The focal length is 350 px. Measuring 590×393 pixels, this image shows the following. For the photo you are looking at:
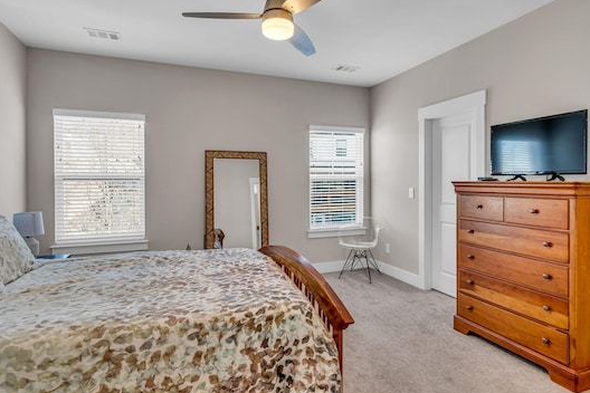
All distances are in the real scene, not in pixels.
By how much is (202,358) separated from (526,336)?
233 centimetres

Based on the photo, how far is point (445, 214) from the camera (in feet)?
13.8

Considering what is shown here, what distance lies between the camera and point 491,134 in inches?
124

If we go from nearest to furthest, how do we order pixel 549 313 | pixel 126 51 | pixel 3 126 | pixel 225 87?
pixel 549 313
pixel 3 126
pixel 126 51
pixel 225 87

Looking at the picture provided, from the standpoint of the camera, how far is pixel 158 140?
4.23m

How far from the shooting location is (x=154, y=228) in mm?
4255

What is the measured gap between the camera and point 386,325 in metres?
3.31

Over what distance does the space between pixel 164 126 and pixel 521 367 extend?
4167mm

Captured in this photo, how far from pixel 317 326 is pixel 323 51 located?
3039 millimetres

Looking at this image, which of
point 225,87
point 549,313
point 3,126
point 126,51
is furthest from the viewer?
point 225,87

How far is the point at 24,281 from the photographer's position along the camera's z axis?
7.11 ft

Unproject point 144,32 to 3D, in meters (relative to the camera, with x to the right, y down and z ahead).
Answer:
(-1.42, -1.56, 3.32)

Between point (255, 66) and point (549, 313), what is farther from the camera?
point (255, 66)

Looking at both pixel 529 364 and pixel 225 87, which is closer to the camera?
pixel 529 364

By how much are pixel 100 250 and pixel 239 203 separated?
5.44ft

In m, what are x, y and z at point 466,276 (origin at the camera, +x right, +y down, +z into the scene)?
(1.49, 0.69, 3.06)

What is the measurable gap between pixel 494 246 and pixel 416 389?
4.10 feet

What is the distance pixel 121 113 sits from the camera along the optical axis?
159 inches

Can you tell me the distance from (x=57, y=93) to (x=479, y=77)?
4422 mm

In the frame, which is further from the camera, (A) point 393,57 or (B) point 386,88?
(B) point 386,88

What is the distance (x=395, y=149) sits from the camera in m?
4.79

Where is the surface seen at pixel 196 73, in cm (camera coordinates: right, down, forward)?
(-123, -154, 436)

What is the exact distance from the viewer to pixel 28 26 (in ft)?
10.5
